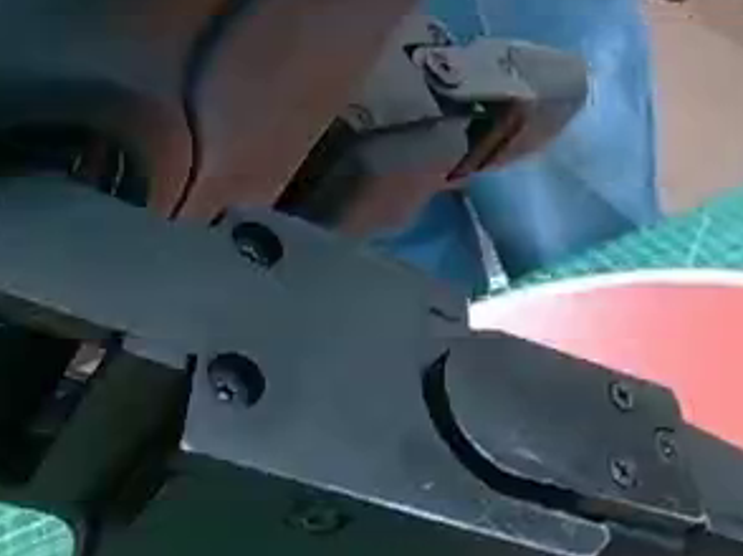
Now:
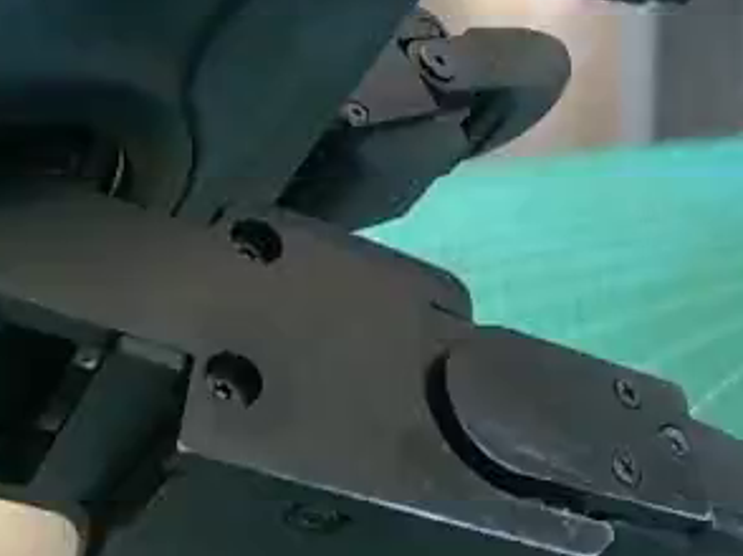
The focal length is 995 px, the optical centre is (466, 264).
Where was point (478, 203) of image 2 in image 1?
out of view
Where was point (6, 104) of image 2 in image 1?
on the gripper
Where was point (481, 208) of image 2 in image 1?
out of view
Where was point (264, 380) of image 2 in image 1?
on the gripper
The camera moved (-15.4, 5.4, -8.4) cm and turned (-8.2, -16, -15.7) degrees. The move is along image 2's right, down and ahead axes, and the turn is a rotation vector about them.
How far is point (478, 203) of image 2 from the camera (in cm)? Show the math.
Same point in image 1: out of view, so can't triangulate
Depth by eye: about 49.7 cm
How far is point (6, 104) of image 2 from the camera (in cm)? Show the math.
Same point in image 1: it moves with the camera, so can't triangulate
Depth by eye: about 6.0 cm
